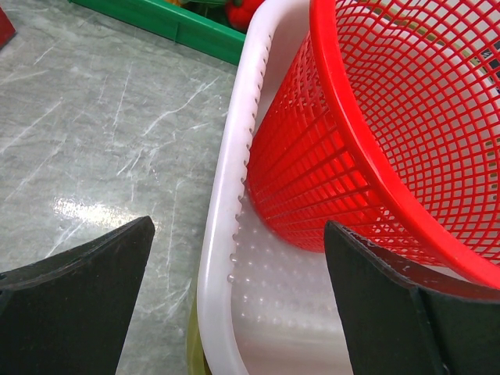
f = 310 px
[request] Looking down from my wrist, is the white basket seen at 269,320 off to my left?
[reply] no
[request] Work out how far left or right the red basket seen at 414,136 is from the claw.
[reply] 19.3 cm to the right, roughly.
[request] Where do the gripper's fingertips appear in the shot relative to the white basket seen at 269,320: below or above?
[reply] In the shot, the gripper's fingertips are above the white basket seen at 269,320.
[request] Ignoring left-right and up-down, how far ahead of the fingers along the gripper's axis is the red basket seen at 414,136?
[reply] About 18.9 cm, forward only.
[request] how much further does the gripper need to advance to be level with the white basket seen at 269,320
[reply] 1.9 cm forward.
